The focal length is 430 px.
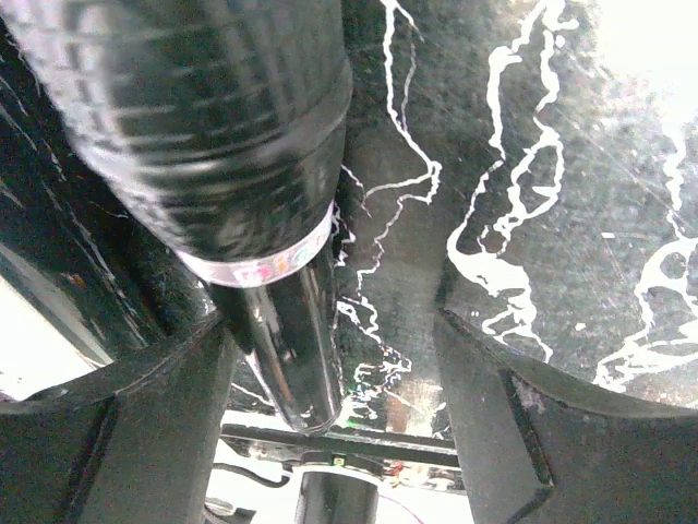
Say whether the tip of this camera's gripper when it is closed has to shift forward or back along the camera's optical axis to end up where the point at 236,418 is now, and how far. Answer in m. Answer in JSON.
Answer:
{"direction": "forward", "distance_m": 0.164}

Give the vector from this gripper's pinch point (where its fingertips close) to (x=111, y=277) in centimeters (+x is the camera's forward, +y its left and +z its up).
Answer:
(1.2, 8.5, 1.3)

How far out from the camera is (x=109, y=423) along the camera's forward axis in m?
0.065

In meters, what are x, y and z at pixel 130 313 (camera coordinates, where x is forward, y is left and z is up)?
(0.179, 0.089, -0.020)

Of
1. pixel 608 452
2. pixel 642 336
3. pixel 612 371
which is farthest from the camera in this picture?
pixel 612 371

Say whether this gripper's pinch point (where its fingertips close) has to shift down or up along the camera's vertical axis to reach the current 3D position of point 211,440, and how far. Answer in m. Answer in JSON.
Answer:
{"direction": "down", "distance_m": 0.031}

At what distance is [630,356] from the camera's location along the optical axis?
6.15 inches

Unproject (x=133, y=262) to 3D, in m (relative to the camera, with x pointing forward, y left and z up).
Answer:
(0.160, 0.078, 0.001)

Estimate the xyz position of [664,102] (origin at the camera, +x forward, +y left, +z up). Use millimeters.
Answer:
(82, -63, 32)

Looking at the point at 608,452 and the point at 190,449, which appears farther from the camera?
the point at 190,449

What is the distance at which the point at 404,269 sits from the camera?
0.450 feet

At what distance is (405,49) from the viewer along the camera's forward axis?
0.269 feet

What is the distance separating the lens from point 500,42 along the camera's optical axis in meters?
0.078

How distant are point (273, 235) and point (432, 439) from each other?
23.6 cm

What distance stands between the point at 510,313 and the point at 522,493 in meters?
0.078

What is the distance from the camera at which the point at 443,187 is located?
10.8cm

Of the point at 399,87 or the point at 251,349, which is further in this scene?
the point at 251,349

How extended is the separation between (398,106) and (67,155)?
94 millimetres

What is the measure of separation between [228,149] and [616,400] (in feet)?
0.251

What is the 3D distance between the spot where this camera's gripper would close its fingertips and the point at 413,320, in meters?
0.032

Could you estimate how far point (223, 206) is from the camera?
0.240 feet

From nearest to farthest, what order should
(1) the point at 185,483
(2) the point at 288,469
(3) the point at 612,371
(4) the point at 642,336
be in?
(1) the point at 185,483, (4) the point at 642,336, (3) the point at 612,371, (2) the point at 288,469

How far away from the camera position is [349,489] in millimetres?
308

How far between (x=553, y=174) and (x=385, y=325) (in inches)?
3.48

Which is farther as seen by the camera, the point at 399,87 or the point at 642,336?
the point at 642,336

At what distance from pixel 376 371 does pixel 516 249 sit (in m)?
0.105

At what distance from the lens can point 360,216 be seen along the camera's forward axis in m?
0.121
